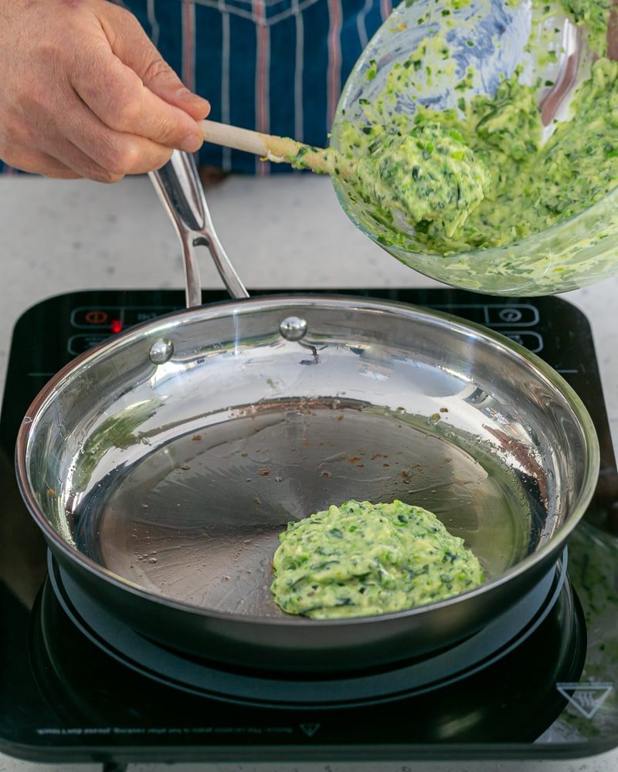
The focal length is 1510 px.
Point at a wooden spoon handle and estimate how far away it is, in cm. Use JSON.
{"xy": [266, 147], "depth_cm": 70.7}
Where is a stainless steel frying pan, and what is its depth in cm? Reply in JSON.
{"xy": [285, 450], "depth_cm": 72.9}
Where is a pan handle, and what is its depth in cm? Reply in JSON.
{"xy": [193, 224], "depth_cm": 76.6}
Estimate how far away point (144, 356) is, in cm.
75.7
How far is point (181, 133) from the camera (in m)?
0.688
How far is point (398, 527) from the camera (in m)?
0.647
